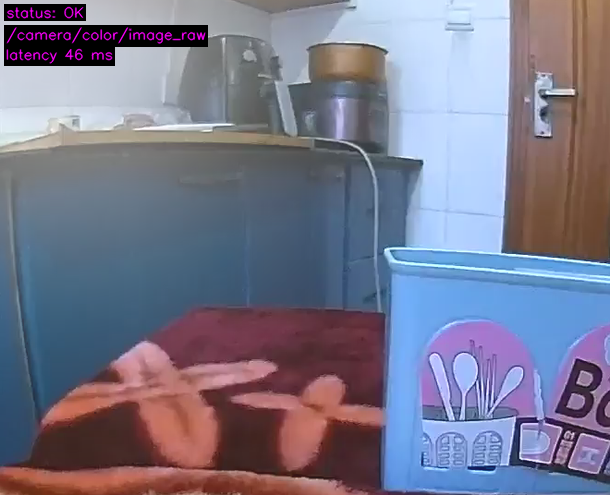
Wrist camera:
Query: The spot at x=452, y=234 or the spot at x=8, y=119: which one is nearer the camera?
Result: the spot at x=8, y=119
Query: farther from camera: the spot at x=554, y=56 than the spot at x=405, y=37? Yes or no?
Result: no
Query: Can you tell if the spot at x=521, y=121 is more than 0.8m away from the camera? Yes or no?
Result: yes
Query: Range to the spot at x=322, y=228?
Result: 1.28m
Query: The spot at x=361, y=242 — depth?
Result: 1.44m
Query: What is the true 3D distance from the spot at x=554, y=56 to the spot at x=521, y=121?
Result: 0.21m
